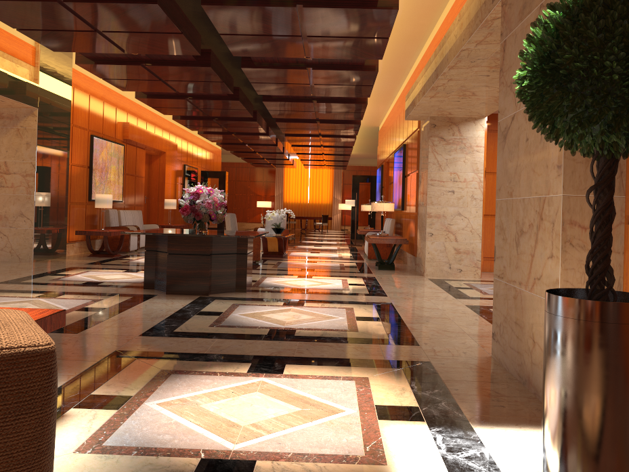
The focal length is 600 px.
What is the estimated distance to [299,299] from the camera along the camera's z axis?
7.21m

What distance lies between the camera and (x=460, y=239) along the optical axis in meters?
10.2

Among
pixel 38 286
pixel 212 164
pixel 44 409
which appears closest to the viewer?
pixel 44 409

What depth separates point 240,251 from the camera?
25.1 ft

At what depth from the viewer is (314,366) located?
4.16 m

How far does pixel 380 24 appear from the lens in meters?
6.92

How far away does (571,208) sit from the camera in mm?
3257

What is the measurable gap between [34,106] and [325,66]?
17.2 feet

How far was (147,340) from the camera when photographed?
4.81 meters

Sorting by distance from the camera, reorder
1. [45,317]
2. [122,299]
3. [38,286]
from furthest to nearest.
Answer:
[38,286]
[122,299]
[45,317]

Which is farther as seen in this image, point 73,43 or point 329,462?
point 73,43

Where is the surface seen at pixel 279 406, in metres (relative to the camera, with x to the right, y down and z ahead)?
(-0.19, 0.92, 3.30)

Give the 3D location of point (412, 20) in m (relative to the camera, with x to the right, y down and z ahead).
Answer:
(1.58, -3.47, 9.51)

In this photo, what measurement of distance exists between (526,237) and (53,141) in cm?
990

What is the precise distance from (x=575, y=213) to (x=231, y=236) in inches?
179

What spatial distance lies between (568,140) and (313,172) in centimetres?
3268

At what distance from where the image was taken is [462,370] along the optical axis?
4159 mm

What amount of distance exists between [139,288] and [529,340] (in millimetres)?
5347

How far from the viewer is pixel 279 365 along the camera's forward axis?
417 cm

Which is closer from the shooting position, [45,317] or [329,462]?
[329,462]

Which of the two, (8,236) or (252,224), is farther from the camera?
(252,224)

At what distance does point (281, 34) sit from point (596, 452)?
6.47m

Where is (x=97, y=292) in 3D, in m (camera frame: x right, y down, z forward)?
(-2.61, 0.68, 7.28)
